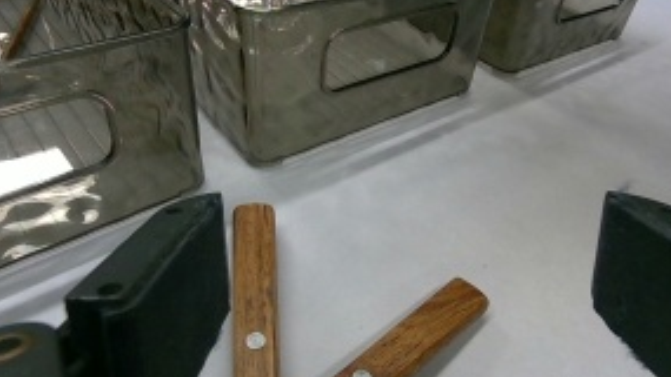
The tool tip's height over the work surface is 7.7 cm.
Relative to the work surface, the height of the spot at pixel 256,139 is 1.7 cm.
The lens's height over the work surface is 15.5 cm.
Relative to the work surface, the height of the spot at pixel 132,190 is 1.6 cm.
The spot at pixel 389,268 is 0.0 cm above the work surface.
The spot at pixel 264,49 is 6.1 cm above the work surface.
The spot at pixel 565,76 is 0.0 cm above the work surface.
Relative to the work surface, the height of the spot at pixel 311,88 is 3.8 cm.
